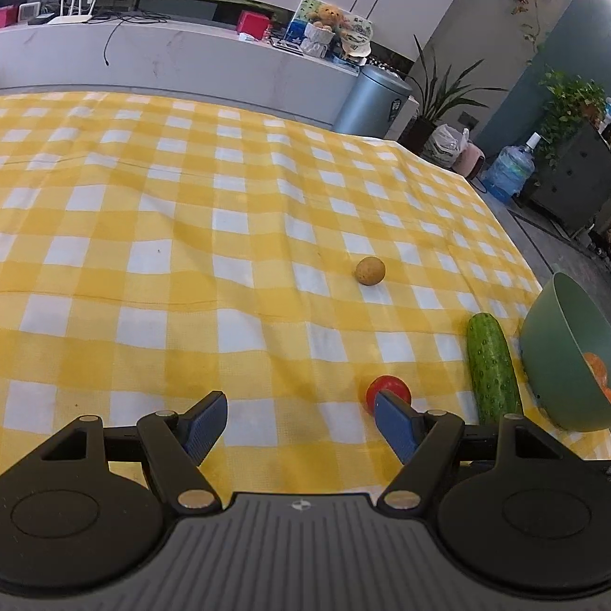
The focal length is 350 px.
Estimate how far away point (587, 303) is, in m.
0.347
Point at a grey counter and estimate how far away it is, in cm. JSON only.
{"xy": [135, 52], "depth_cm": 103.4}
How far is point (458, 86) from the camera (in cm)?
162.9
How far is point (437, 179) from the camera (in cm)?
53.8
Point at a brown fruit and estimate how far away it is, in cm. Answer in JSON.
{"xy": [370, 270], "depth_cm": 28.6}
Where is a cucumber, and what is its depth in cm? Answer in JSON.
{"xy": [493, 369], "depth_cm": 25.2}
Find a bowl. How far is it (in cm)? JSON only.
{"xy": [553, 357], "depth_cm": 26.8}
